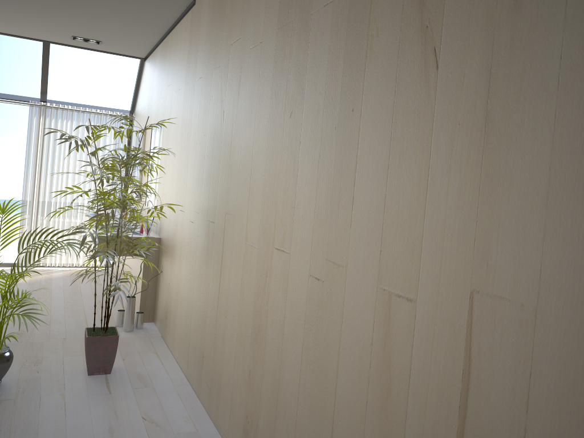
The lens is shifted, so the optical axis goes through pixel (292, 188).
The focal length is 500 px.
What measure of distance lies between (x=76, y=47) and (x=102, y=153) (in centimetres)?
141

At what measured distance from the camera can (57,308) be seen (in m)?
4.75

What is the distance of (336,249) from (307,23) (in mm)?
969

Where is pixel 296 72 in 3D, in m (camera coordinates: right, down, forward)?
(0.02, -0.50, 2.17)

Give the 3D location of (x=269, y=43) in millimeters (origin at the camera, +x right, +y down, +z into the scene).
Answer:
(-111, -714, 2485)

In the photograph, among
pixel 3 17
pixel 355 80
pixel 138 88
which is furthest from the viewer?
pixel 138 88

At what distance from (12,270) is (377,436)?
2539mm

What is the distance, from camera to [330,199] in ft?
5.98

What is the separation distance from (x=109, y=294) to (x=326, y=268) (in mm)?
2138

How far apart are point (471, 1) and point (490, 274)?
669mm

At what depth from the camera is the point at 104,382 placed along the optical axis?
3.23m

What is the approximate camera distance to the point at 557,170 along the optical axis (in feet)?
3.30

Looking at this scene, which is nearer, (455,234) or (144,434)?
(455,234)

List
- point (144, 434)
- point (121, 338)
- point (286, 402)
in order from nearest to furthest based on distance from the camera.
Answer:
1. point (286, 402)
2. point (144, 434)
3. point (121, 338)

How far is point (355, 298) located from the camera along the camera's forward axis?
1626 mm

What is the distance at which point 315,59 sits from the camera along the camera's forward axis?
6.62 ft

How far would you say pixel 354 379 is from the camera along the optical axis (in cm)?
160

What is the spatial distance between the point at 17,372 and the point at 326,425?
2466 mm

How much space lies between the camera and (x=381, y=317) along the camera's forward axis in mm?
1494

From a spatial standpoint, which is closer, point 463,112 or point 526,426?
point 526,426

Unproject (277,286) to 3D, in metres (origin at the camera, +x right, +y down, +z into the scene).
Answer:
(-0.06, 0.42, 2.18)

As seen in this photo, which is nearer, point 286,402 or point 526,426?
point 526,426

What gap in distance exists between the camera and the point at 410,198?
1.41 metres
